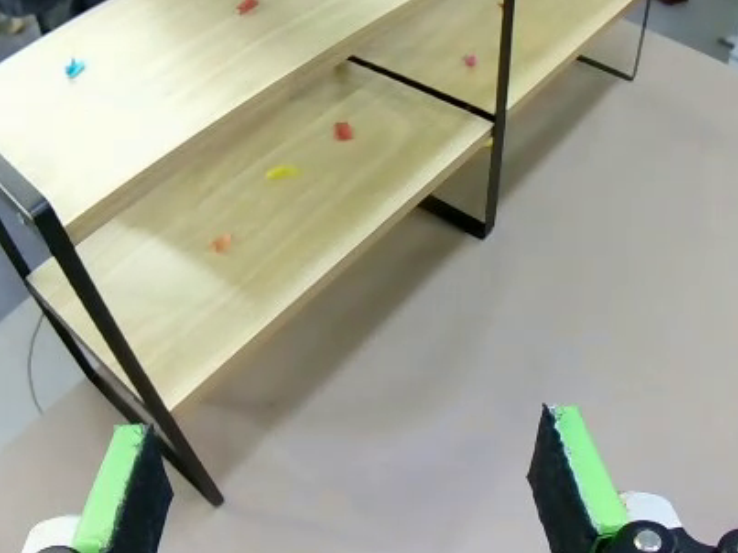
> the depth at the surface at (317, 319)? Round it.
Approximately 67 cm.
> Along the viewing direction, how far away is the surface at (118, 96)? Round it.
The depth is 36 cm.
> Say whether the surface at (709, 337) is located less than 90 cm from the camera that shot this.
yes
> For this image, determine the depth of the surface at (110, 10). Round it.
Somewhere near 43 cm.
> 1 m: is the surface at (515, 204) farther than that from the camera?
no
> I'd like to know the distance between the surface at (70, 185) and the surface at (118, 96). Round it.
That's roughly 8 cm.
